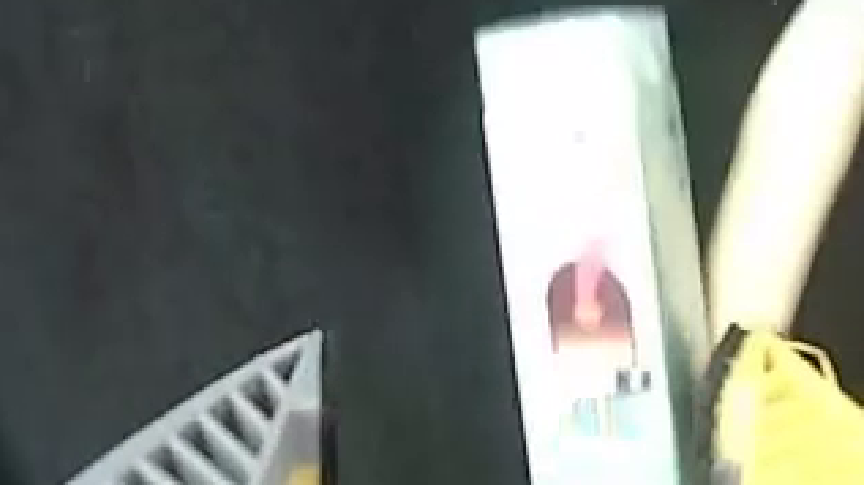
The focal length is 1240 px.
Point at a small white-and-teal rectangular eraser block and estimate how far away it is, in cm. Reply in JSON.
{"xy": [587, 273], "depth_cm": 13.1}
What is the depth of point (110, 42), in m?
0.139
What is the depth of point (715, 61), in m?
0.136
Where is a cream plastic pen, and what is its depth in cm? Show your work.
Location: (789, 123)
Opposite edges: (736, 136), (848, 168)
Size in pixels = √((848 - 736)² + (168 - 136)²) = 116 px
Actual size ≈ 1.2 cm
Distance from the camera = focal length · actual size / size in pixels = 1240 · 1.2 / 116 = 12.8 cm
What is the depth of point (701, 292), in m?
0.142
